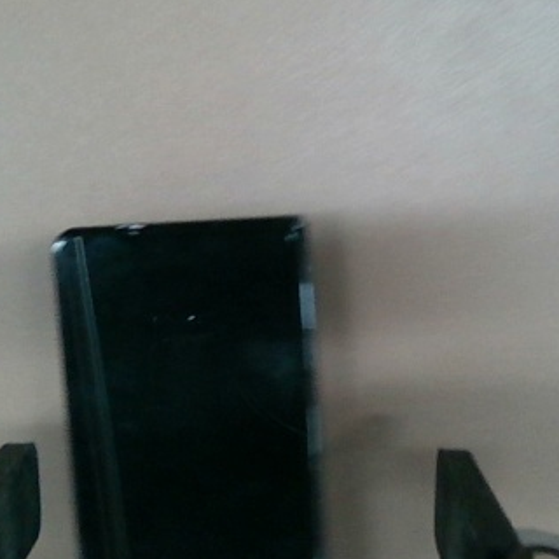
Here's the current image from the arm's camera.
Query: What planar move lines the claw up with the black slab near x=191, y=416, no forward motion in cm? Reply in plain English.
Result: Just 1.4 cm to the left and 0.6 cm up.
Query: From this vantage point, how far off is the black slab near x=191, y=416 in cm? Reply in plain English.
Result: About 17.6 cm from the camera.
